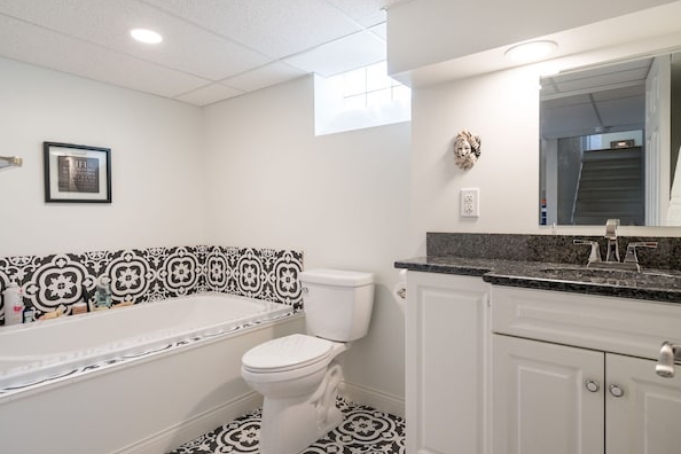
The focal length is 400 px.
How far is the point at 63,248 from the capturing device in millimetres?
2642

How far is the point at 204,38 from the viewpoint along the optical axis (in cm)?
213

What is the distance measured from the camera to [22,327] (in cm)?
230

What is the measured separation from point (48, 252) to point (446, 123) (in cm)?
255

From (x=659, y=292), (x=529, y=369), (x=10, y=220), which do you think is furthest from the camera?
(x=10, y=220)

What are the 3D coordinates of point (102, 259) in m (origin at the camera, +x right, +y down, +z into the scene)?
(-1.66, 0.23, 2.82)

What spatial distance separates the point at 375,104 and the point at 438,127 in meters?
0.74

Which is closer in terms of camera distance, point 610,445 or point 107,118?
point 610,445

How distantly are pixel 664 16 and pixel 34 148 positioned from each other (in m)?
3.23

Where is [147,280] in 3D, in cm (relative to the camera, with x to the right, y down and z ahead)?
(-146, 40, 306)

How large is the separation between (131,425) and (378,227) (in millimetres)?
1637

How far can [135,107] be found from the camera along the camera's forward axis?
3.00 meters

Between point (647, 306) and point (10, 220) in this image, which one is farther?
point (10, 220)

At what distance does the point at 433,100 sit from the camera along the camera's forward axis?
1.98 m

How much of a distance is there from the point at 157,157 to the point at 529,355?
2.91 meters

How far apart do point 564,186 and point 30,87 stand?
305 centimetres

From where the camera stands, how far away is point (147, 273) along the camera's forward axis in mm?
3063

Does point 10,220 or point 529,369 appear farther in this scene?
point 10,220

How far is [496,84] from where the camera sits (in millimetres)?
1815

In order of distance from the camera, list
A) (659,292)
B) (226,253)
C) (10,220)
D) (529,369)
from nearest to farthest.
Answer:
(659,292) → (529,369) → (10,220) → (226,253)

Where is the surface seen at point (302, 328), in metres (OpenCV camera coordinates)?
(-0.27, 0.71, 2.80)

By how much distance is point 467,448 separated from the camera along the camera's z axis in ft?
5.11

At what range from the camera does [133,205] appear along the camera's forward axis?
301 centimetres
